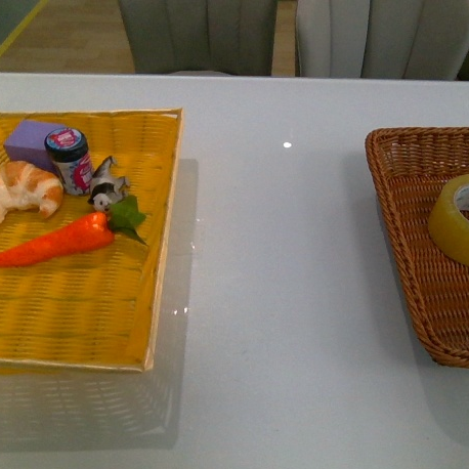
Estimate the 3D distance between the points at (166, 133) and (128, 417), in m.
0.39
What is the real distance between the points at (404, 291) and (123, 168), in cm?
41.7
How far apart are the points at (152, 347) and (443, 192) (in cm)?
37.7
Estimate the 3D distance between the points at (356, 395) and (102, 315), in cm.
29.3
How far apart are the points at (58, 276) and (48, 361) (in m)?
0.12
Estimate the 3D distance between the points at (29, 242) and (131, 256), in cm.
11.9
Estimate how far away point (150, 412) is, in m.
0.39
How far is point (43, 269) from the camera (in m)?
0.49
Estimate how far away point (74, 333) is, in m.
0.43
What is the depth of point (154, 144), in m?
0.60
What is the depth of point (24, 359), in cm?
41.0
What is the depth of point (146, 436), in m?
0.37
